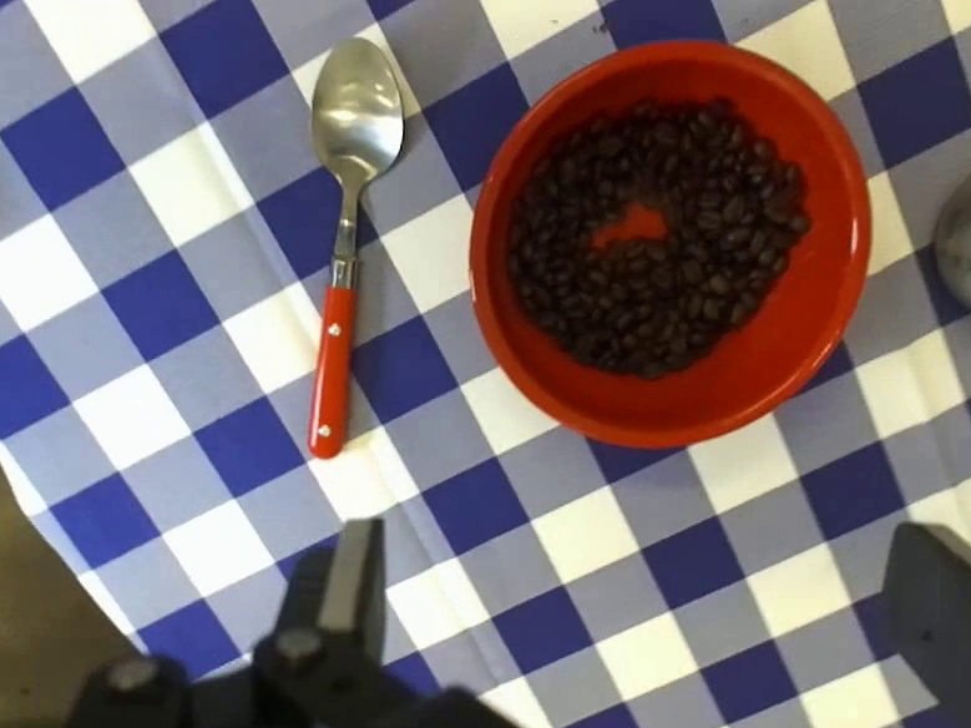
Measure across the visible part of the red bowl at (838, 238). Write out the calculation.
Actual span: about 16.3 cm
Edges: (470, 245), (870, 245)
Span in pixels = 870 - 470 = 400 px
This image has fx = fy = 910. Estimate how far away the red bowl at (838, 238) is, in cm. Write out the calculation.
Distance = focal length * actual span / span in pixels = 910 * 16.3 / 400 = 37.1 cm
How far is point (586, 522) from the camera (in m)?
0.477
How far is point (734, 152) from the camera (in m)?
0.391
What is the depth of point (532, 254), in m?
0.408
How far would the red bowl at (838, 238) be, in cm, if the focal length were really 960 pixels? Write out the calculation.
Distance = focal length * actual span / span in pixels = 960 * 16.3 / 400 = 39.1 cm
